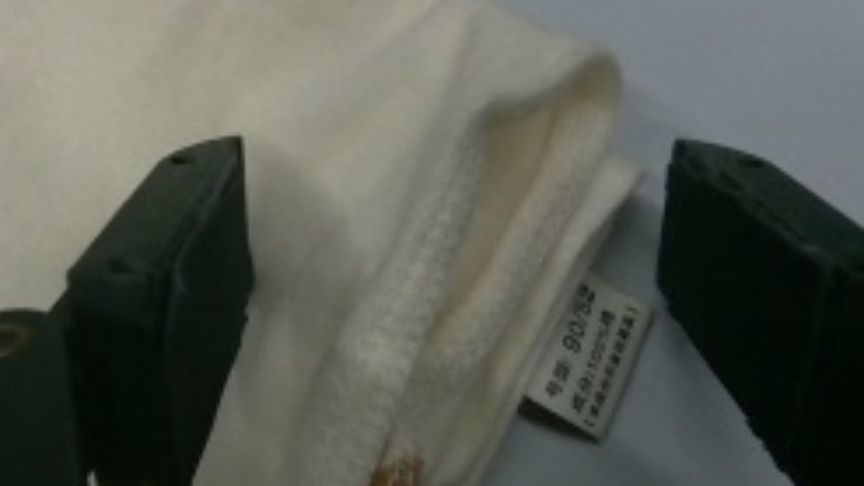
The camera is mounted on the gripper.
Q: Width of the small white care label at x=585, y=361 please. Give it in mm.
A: ~12 millimeters
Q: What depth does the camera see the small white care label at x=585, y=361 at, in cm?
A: ~10.2 centimeters
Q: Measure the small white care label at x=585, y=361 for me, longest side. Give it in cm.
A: ~2.0 centimeters
